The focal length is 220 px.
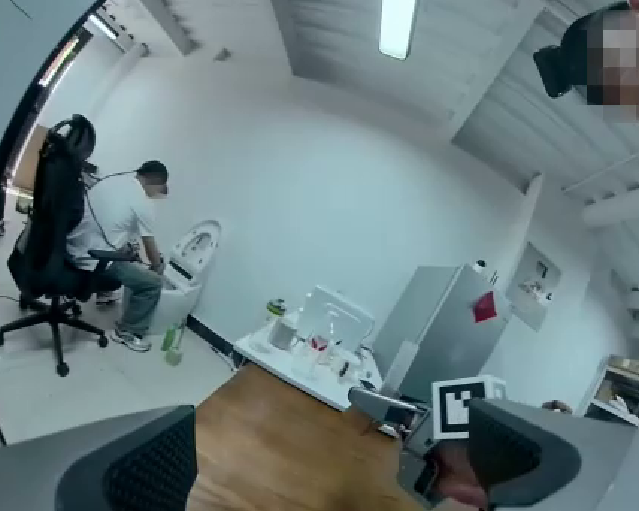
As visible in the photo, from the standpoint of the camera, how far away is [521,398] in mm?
1284

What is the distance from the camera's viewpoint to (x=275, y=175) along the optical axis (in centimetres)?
195.4

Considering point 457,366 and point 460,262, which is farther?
point 460,262

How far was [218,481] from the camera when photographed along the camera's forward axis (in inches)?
8.33

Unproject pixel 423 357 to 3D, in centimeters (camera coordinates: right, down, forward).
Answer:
(56.6, 53.9, 106.4)

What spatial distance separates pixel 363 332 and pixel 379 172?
1421 mm

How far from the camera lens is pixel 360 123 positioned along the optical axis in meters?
1.96

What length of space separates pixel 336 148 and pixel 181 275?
1.71 metres

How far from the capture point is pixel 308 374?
64.4 cm

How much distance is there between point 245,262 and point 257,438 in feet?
5.42

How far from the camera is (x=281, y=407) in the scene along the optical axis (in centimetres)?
47.6

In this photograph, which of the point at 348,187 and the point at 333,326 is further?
the point at 348,187

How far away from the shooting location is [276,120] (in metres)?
2.05

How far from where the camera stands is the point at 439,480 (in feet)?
0.51

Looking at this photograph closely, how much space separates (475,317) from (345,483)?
1155mm

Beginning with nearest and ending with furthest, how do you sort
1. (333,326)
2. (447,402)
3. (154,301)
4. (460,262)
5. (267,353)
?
1. (447,402)
2. (267,353)
3. (333,326)
4. (154,301)
5. (460,262)

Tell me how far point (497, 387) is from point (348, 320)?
0.78m

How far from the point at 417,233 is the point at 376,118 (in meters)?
1.13

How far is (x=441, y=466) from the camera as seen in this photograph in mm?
163

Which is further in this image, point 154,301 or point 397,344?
point 154,301

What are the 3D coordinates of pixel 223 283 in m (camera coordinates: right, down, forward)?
(-0.844, 0.222, 1.893)

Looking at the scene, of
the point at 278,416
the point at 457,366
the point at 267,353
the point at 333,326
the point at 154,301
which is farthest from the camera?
the point at 154,301

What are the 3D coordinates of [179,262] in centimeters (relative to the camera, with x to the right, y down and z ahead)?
(-120.6, 2.2, 180.8)
